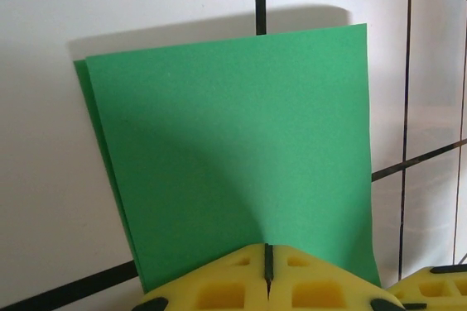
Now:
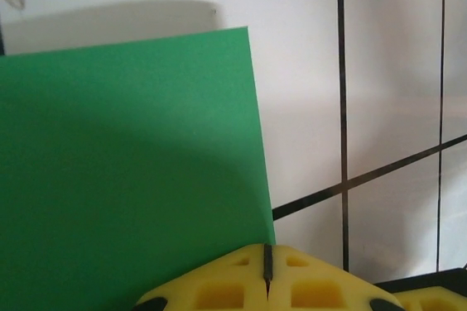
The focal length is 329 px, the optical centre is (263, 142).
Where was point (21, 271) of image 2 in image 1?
out of view
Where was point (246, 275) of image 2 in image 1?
on the gripper
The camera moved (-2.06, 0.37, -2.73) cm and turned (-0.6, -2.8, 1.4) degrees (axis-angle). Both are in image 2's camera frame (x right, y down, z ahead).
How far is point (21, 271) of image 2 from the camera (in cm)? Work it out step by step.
Match in image 1: out of view, so can't triangulate
Depth ≈ 5.8 cm
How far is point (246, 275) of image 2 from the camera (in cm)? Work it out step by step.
Match in image 1: it moves with the camera, so can't triangulate
Depth ≈ 7.3 cm
